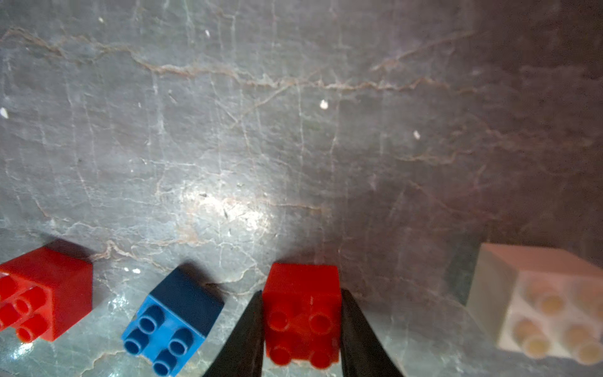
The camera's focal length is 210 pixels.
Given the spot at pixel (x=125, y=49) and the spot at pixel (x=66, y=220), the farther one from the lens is the spot at pixel (x=66, y=220).
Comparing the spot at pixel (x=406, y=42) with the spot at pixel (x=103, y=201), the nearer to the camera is the spot at pixel (x=406, y=42).
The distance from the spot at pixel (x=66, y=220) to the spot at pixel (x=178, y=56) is 10.3 cm.
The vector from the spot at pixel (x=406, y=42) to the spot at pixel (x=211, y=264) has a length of 12.5 cm.
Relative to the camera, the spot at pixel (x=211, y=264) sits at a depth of 10.9 cm.
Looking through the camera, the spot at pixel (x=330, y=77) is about 8.3 cm away.
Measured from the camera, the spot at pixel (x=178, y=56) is 8.8 cm away.
